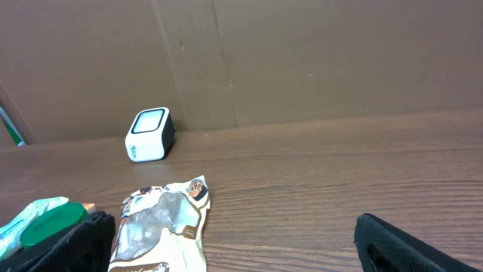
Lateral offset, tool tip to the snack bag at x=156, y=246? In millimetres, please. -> 100 to the left
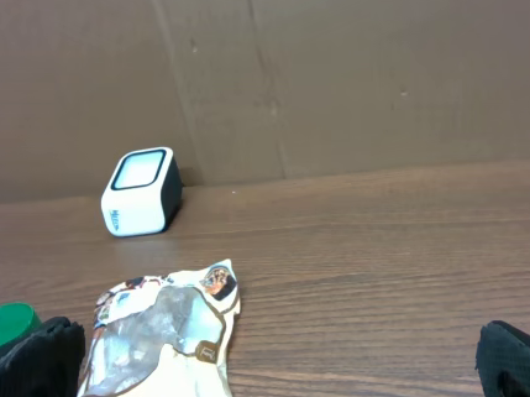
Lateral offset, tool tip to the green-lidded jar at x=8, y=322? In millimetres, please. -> 208 to the left
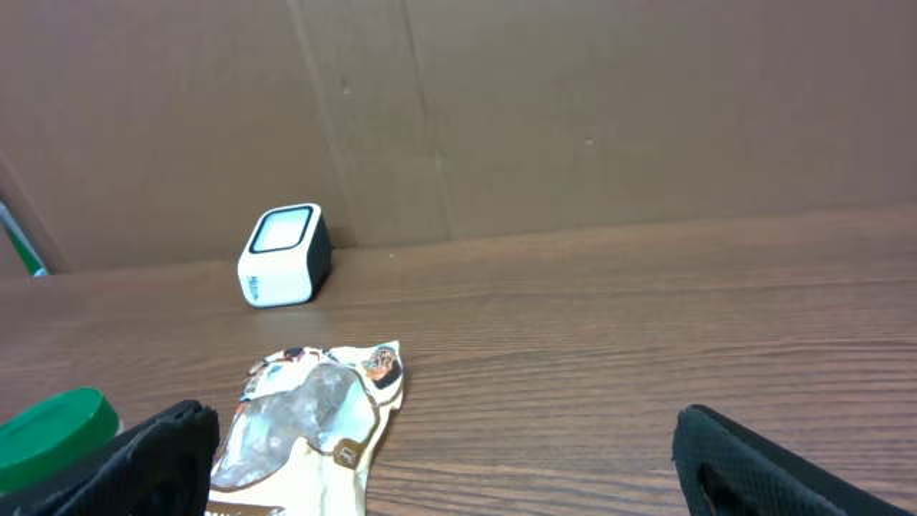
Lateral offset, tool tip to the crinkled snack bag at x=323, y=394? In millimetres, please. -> 102 to the left
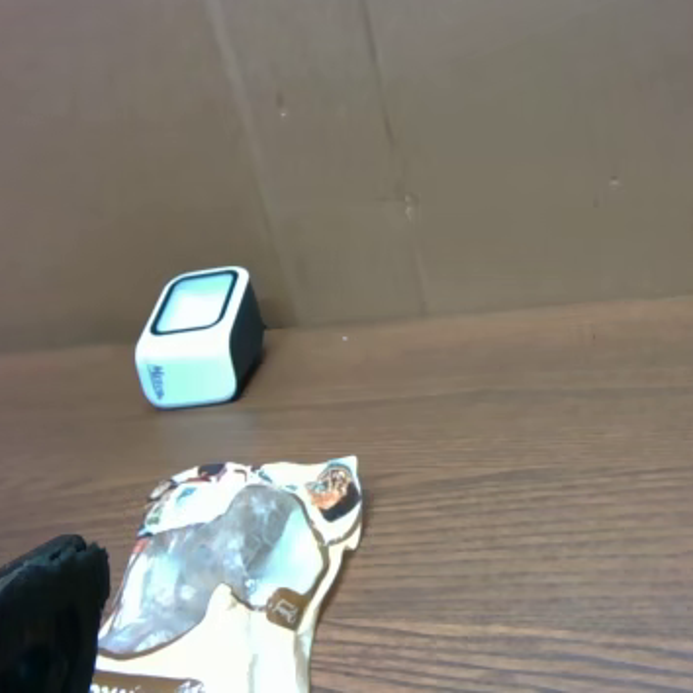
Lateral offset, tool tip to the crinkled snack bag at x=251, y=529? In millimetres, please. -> 102 to the left
